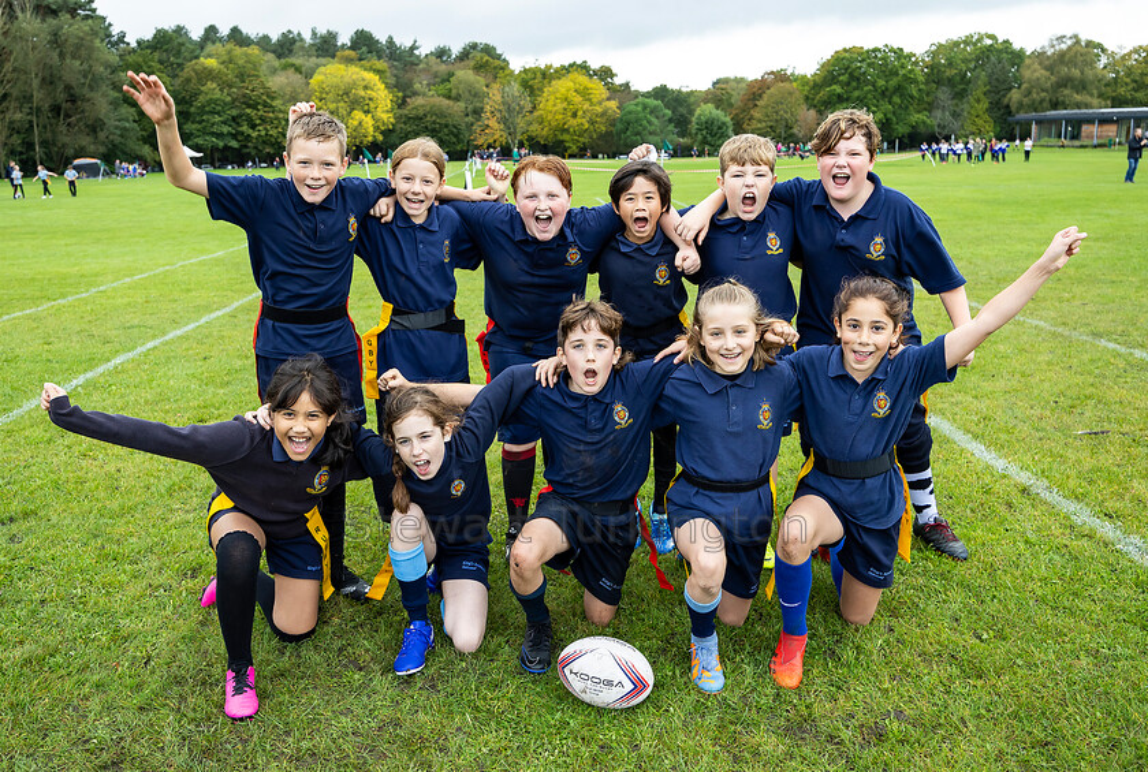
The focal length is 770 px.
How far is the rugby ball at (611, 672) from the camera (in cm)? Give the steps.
Edge pixels: (558, 673), (653, 674)
Actual size ~ 35.5 cm
Size in pixels = sqrt((653 - 558)**2 + (674 - 673)**2) = 95 px
Depth = focal length * actual size / size in pixels = 770 * 35.5 / 95 = 287.7 cm
